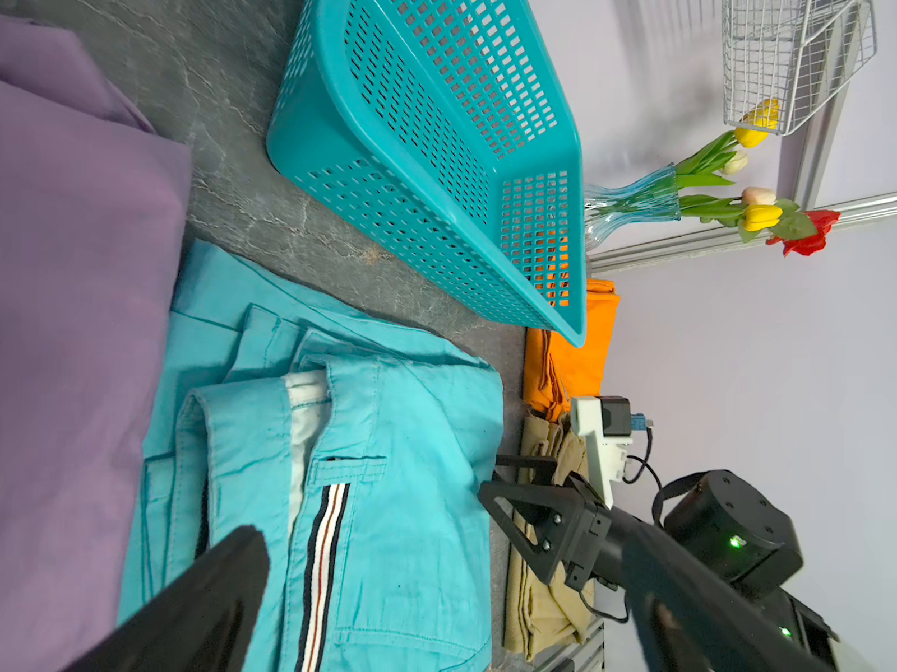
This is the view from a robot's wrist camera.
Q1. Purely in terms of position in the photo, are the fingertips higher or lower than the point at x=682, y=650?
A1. Higher.

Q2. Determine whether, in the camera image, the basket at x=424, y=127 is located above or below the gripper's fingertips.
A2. Above.

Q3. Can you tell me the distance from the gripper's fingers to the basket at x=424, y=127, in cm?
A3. 37.2 cm.

